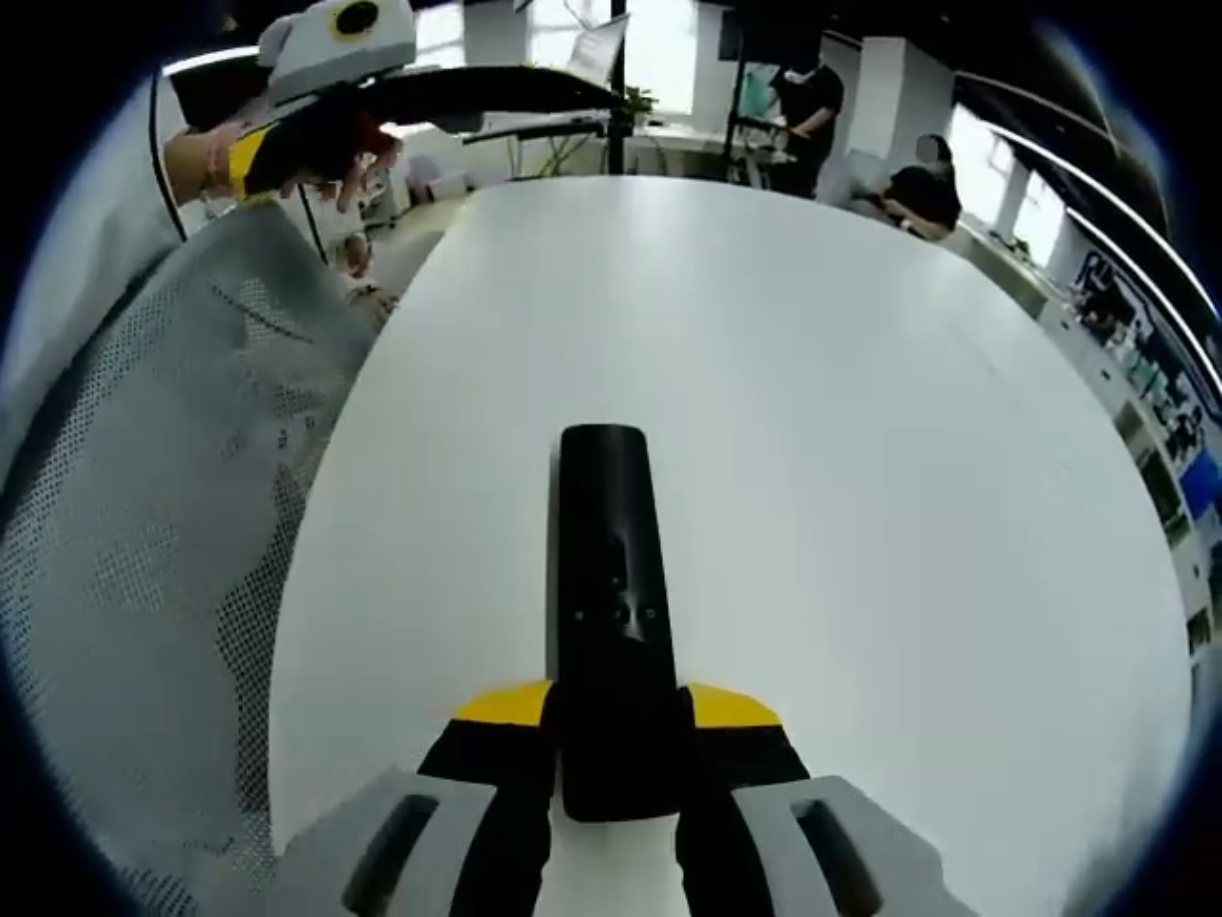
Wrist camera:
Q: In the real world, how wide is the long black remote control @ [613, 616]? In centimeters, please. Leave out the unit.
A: 3.5
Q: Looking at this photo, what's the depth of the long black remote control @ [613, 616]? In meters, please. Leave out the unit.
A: 0.121
